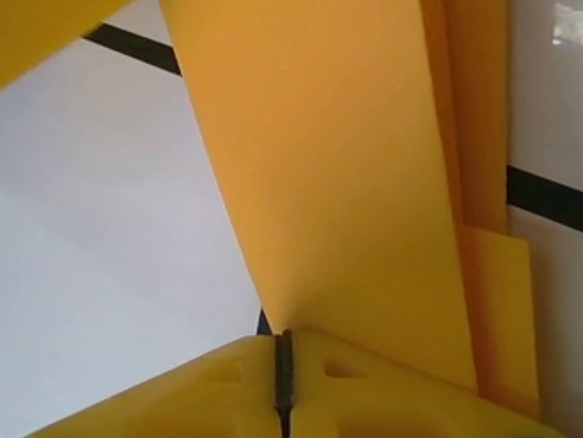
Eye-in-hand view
* **wrist-cam gripper alignment to the paper @ column 309, row 38 (inches):** 0 to the right, then 2 up
* **measured depth of the paper @ column 309, row 38 (inches):** 3
